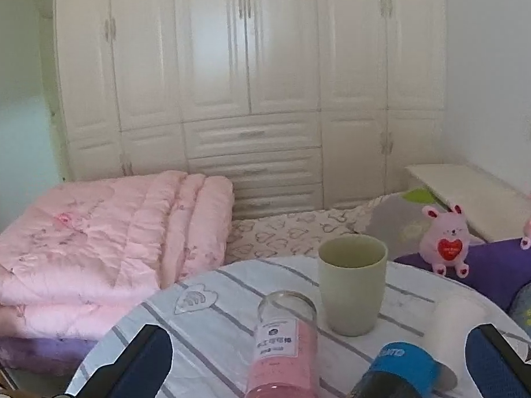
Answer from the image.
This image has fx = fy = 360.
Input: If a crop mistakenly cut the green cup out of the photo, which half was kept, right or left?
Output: left
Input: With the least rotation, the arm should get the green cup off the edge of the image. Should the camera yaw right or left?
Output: left
